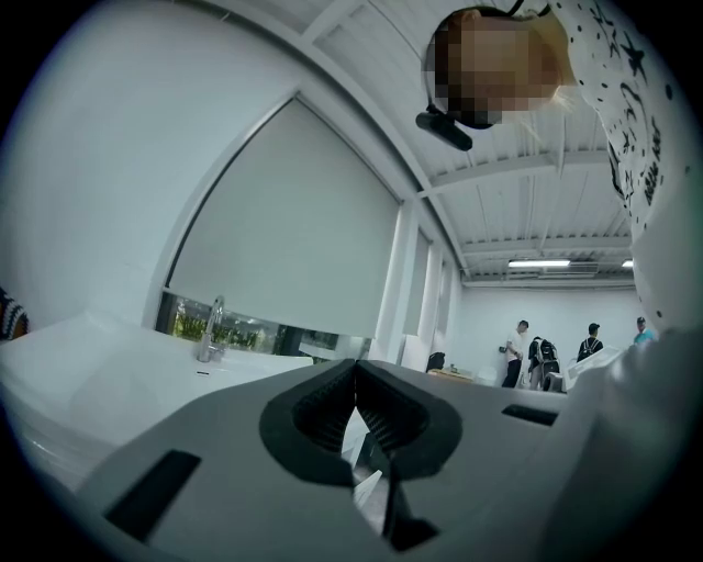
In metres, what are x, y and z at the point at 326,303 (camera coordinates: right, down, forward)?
(-0.181, 0.171, 1.129)

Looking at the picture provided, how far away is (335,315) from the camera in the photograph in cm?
118.3

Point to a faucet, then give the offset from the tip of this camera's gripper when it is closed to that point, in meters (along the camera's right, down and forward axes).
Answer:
(209, 329), offset (-0.502, 0.122, 0.344)

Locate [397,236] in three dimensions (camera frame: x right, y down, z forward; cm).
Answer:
(48.1, -46.3, 175.4)

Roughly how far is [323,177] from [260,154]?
456 mm

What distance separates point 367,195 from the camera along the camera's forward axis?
4.681 ft

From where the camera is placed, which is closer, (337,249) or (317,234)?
(317,234)

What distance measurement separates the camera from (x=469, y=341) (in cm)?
334.6

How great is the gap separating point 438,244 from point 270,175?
2.538 metres

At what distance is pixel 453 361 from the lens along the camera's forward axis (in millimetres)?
3389

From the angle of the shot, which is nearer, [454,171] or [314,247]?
[314,247]

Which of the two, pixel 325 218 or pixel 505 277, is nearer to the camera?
pixel 325 218

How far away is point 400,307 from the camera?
154.5 centimetres

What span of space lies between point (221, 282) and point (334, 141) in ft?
4.383

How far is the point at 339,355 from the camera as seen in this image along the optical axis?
1.729 m

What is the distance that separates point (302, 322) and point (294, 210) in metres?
0.695

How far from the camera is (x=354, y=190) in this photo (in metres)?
1.304

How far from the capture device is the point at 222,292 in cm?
67.8
